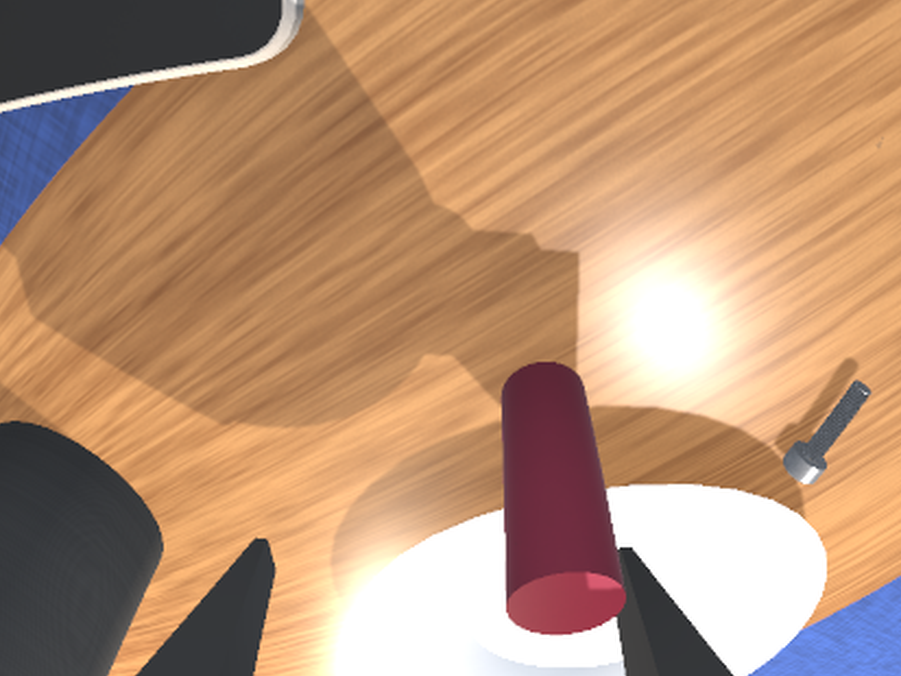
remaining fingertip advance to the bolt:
1.8cm
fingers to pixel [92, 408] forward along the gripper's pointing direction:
3.3cm
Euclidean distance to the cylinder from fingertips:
4.2cm
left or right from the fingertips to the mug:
Left
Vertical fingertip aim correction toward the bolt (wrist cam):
Up
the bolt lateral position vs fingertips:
9.3cm right
